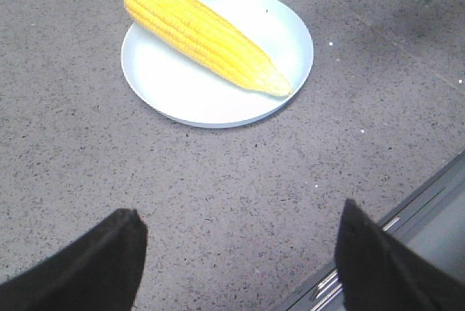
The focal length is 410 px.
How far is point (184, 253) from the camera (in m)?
0.301
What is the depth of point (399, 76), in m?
0.399
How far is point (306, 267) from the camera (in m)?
0.296
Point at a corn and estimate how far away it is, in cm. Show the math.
Position in the image: (183, 22)
Endpoints: (195, 60), (223, 19)
Size in the image = √((223 − 195)² + (60 − 19)²) = 50 px
Physical size ≈ 4.5 cm
Depth = focal length × physical size / size in the image = 410 × 4.5 / 50 = 36.9 cm
